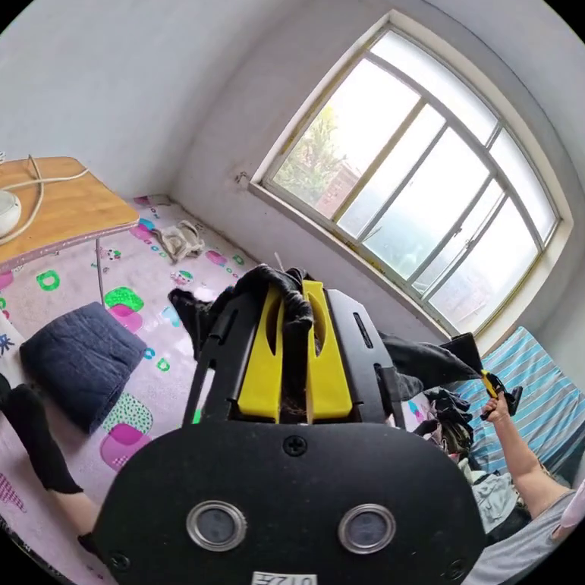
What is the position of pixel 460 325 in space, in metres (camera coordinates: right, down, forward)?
(1.206, 0.250, 1.243)

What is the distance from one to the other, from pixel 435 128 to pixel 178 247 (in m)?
1.47

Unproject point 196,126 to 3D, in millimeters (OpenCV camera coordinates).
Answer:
(-579, -997, 975)

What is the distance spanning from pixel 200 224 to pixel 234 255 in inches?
12.70

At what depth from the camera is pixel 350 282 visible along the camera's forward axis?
1.20 metres

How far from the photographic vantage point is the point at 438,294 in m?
1.20

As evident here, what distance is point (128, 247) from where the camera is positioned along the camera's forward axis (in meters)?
0.73

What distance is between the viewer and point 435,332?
1137 millimetres

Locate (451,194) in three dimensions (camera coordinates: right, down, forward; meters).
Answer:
(0.902, -0.544, 0.933)

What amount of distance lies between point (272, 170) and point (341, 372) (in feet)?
4.24

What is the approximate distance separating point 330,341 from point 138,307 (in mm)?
724

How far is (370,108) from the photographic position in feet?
2.73

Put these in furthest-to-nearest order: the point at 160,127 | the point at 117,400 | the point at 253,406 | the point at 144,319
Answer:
the point at 160,127 > the point at 144,319 > the point at 117,400 > the point at 253,406

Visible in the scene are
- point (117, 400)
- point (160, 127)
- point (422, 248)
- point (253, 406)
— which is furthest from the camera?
point (422, 248)

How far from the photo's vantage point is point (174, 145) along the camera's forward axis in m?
0.97

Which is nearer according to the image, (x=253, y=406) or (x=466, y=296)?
(x=253, y=406)

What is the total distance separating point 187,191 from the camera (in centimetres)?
121.3

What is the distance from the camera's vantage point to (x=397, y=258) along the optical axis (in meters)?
1.19

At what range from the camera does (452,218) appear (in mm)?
991

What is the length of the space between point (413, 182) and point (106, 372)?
4.772ft

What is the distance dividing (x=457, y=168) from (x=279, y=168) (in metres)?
1.03

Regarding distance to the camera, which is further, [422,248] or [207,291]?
[422,248]

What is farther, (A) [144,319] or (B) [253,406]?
(A) [144,319]
